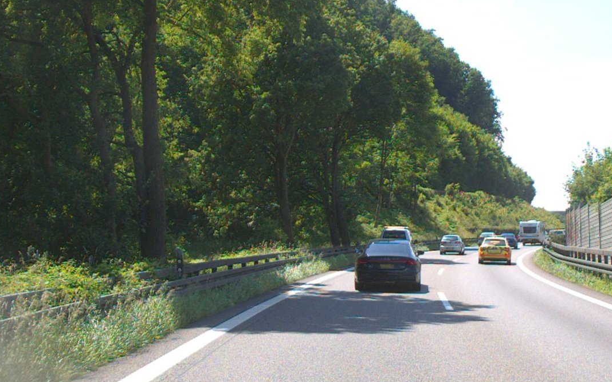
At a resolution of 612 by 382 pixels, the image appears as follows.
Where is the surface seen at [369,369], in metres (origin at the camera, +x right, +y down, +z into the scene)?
(0.74, 1.98, 10.68)

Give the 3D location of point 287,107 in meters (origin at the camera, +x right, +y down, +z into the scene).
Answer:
(-0.92, -4.00, 46.72)

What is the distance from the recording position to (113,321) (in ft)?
40.8

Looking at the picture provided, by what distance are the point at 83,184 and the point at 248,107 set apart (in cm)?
2507

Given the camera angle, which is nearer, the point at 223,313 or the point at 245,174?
the point at 223,313

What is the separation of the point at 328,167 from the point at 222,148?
41.7ft

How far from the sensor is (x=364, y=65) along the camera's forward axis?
5690cm

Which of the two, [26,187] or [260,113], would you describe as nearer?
[26,187]

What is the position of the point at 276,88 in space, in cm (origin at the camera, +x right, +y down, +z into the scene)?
(-141, -468, 4470)

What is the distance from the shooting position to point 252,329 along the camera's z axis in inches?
588

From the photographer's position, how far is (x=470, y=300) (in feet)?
72.2

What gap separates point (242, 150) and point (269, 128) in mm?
1808

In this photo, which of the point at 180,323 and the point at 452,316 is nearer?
the point at 180,323

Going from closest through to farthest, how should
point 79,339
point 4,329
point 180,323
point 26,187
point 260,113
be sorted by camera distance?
point 4,329 < point 79,339 < point 180,323 < point 26,187 < point 260,113

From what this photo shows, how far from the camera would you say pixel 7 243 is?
21.8 m

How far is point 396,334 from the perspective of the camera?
14362 millimetres

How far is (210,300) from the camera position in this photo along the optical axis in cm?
1774

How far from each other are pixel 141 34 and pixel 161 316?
43.8ft

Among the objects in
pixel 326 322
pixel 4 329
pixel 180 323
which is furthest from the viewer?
pixel 326 322

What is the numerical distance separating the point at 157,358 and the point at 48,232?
11.2 metres

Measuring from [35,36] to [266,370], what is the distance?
592 inches

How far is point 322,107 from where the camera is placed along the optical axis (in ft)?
158

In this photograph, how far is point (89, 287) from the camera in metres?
12.5
